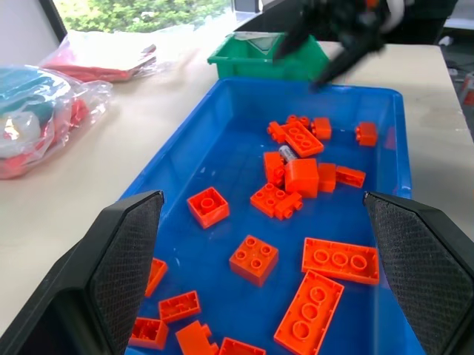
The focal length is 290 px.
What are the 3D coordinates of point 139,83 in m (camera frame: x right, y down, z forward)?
(-0.183, -0.182, 0.554)

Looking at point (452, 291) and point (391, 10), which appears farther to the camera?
point (391, 10)

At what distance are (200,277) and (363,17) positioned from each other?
26.3cm

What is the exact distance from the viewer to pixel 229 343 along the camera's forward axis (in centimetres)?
19.8

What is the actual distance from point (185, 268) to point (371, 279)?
15.0cm

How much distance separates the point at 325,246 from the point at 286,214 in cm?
4.7

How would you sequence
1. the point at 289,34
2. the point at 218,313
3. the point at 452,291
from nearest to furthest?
the point at 452,291 < the point at 218,313 < the point at 289,34

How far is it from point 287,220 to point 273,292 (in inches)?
2.83

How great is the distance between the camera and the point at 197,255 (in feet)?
0.859

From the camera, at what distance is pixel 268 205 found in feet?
0.927

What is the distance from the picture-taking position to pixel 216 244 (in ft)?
0.878

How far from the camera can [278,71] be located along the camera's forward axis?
0.386 meters

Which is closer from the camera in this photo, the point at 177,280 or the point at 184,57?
the point at 177,280

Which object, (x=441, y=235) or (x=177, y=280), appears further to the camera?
(x=177, y=280)

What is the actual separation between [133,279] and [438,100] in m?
0.506

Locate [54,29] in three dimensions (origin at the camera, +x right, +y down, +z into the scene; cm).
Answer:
(-48.7, -40.3, 77.6)

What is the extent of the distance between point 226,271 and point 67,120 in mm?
316

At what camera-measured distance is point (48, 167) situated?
0.395m

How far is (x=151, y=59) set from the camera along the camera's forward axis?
586mm

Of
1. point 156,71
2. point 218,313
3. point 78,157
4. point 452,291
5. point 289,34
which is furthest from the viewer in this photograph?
point 156,71

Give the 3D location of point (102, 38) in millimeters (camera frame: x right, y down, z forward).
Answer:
(-291, -308, 633)

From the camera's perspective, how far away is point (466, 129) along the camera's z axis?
0.370 m

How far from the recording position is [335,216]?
0.277 metres
